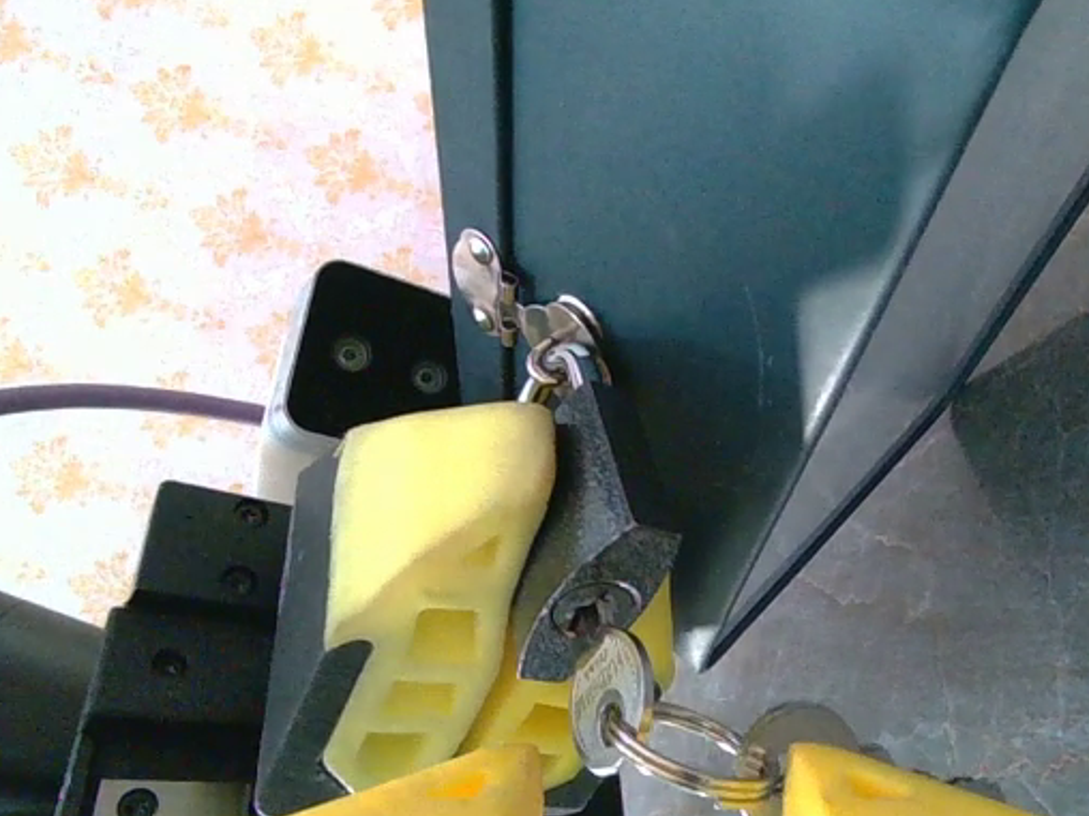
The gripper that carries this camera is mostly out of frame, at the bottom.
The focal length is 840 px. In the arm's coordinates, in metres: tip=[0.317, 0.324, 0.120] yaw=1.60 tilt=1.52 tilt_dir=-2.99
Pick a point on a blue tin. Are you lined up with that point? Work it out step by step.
Blue tin: at (785, 219)
Spot straight below the gripper: right of the picture
Error right in the picture ≈ 0.054 m, after correcting for the viewing angle (in raw pixels, the point is left of the landing spot)
Error up in the picture ≈ 0.031 m
Picture right, in the arm's axes = (cos(yaw), sin(yaw)) = (cos(1.60), sin(1.60)) = (-0.029, 1.000)
Picture up, in the arm's axes = (-sin(yaw), cos(yaw)) = (-1.000, -0.029)
Move = error right × picture right + error up × picture up = 0.054 × (-0.029, 1.000) + 0.031 × (-1.000, -0.029) = (-0.033, 0.053) m
Target = tip + move = (0.317, 0.324) + (-0.033, 0.053) = (0.284, 0.377) m
Distance to move = √((-0.033)² + 0.053²) = 0.062 m
Lined up (within 0.02 m)? 0.062 ≥ 0.02, so no
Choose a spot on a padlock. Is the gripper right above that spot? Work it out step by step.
Padlock: at (590, 536)
Spot straight below the gripper: right of the picture
Error right in the picture ≈ 0.012 m, after correcting for the viewing angle (in raw pixels, the point is left of the landing spot)
Error up in the picture ≈ 0.024 m
Picture right, in the arm's axes = (cos(yaw), sin(yaw)) = (cos(1.60), sin(1.60)) = (-0.029, 1.000)
Picture up, in the arm's axes = (-sin(yaw), cos(yaw)) = (-1.000, -0.029)
Move = error right × picture right + error up × picture up = 0.012 × (-0.029, 1.000) + 0.024 × (-1.000, -0.029) = (-0.024, 0.011) m
Target = tip + move = (0.317, 0.324) + (-0.024, 0.011) = (0.293, 0.335) m
Distance to move = √((-0.024)² + 0.011²) = 0.026 m
Lined up (within 0.02 m)? 0.026 ≥ 0.02, so no
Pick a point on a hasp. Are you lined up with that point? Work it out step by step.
Hasp: at (504, 303)
Spot straight below the gripper: right of the picture
Error right in the picture ≈ 0.013 m, after correcting for the viewing angle (in raw pixels, the point is left of the landing spot)
Error up in the picture ≈ 0.076 m
Picture right, in the arm's axes = (cos(yaw), sin(yaw)) = (cos(1.60), sin(1.60)) = (-0.029, 1.000)
Picture up, in the arm's axes = (-sin(yaw), cos(yaw)) = (-1.000, -0.029)
Move = error right × picture right + error up × picture up = 0.013 × (-0.029, 1.000) + 0.076 × (-1.000, -0.029) = (-0.076, 0.011) m
Target = tip + move = (0.317, 0.324) + (-0.076, 0.011) = (0.241, 0.335) m
Distance to move = √((-0.076)² + 0.011²) = 0.077 m
Lined up (within 0.02 m)? 0.077 ≥ 0.02, so no
